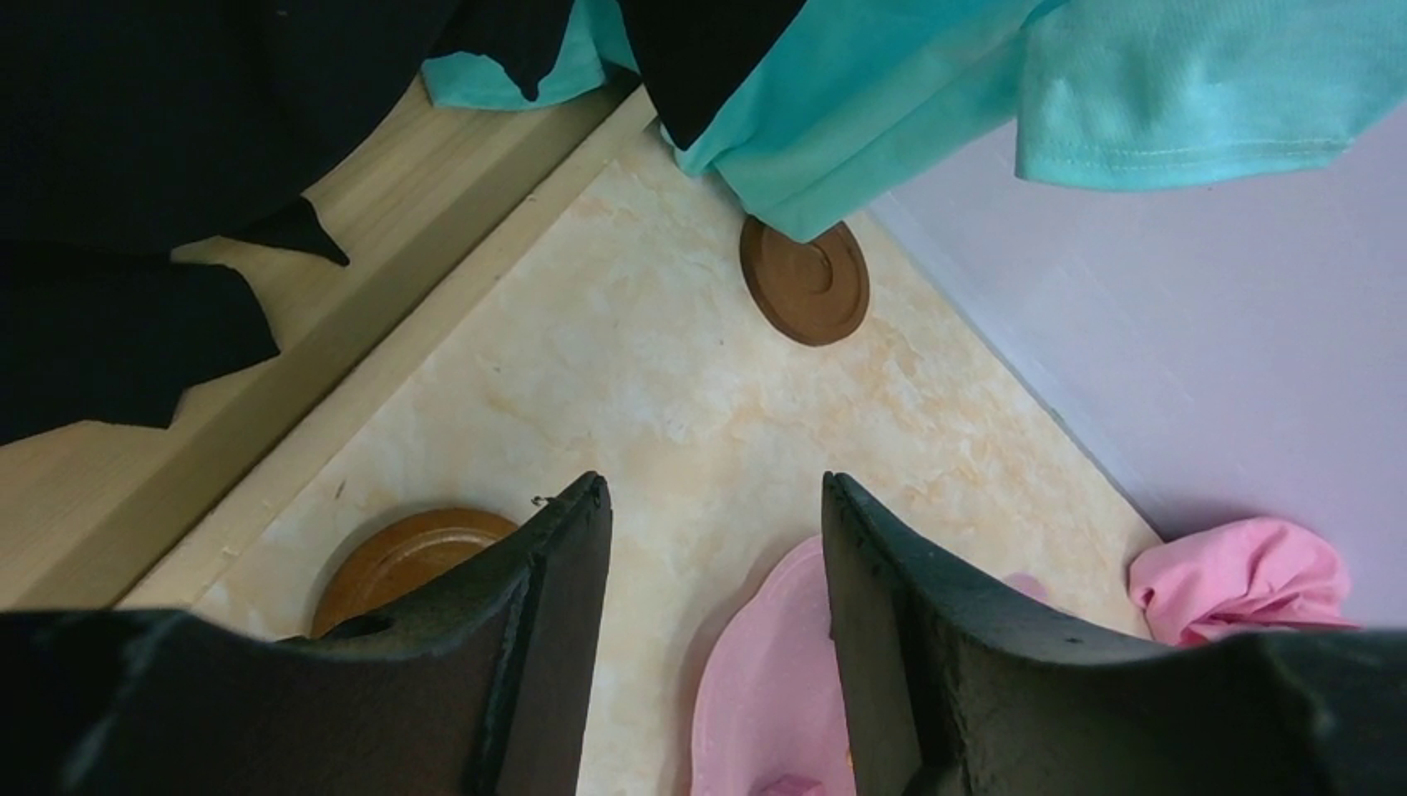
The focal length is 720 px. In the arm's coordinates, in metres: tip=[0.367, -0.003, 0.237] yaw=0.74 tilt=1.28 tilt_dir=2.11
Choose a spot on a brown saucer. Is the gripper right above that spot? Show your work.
Brown saucer: pixel (422, 546)
Spot straight below the gripper: (440, 580)
Gap right in the picture ~ -0.013 m
Gap up in the picture ~ 0.013 m
Picture right, in the arm's axes = (cos(yaw), sin(yaw)) = (cos(0.74), sin(0.74)) = (0.738, 0.674)
Picture up, in the arm's axes = (-sin(yaw), cos(yaw)) = (-0.674, 0.738)
Move = gap right * picture right + gap up * picture up = -0.013 * (0.738, 0.674) + 0.013 * (-0.674, 0.738) = (-0.018, 0.001) m
New position = tip + move = (0.367, -0.003) + (-0.018, 0.001) = (0.349, -0.002) m
Length of the move = sqrt((-0.018)**2 + 0.001**2) = 0.018 m
Lined up (within 0.02 m)? 0.018 < 0.02, so yes
